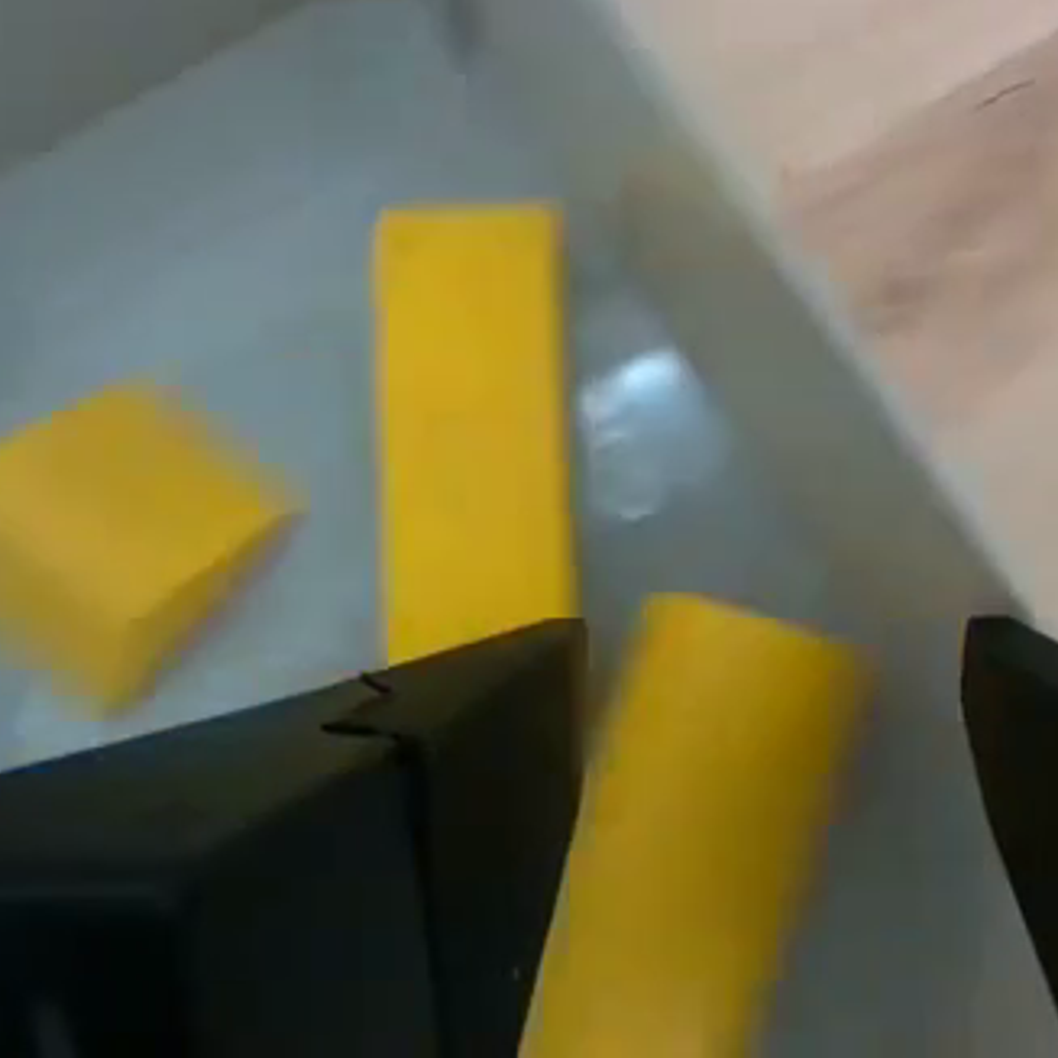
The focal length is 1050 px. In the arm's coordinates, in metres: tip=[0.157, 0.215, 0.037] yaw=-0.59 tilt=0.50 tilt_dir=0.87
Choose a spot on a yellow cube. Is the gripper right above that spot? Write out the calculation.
Yellow cube: pixel (108, 525)
Going straight down, the gripper lands at: (764, 665)
Offset right in the picture ≈ -0.083 m
Offset up in the picture ≈ 0.018 m
Picture right, in the arm's axes = (cos(yaw), sin(yaw)) = (cos(-0.59), sin(-0.59)) = (0.831, -0.556)
Picture up, in the arm's axes = (-sin(yaw), cos(yaw)) = (0.556, 0.831)
Move = offset right · picture right + offset up · picture up = -0.083 · (0.831, -0.556) + 0.018 · (0.556, 0.831) = (-0.059, 0.061) m
Target = tip + move = (0.157, 0.215) + (-0.059, 0.061) = (0.098, 0.276) m
Length of the move = √((-0.059)² + 0.061²) = 0.085 m
Lined up (within 0.02 m)? 0.085 ≥ 0.02, so no
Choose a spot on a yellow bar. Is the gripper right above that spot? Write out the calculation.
Yellow bar: pixel (690, 816)
Going straight down, the gripper lands at: (764, 665)
Offset right in the picture ≈ -0.008 m
Offset up in the picture ≈ -0.016 m
Picture right, in the arm's axes = (cos(yaw), sin(yaw)) = (cos(-0.59), sin(-0.59)) = (0.831, -0.556)
Picture up, in the arm's axes = (-sin(yaw), cos(yaw)) = (0.556, 0.831)
Move = offset right · picture right + offset up · picture up = -0.008 · (0.831, -0.556) + (-0.016) · (0.556, 0.831) = (-0.016, -0.009) m
Target = tip + move = (0.157, 0.215) + (-0.016, -0.009) = (0.141, 0.206) m
Length of the move = √((-0.016)² + (-0.009)²) = 0.018 m
Lined up (within 0.02 m)? 0.018 < 0.02, so yes
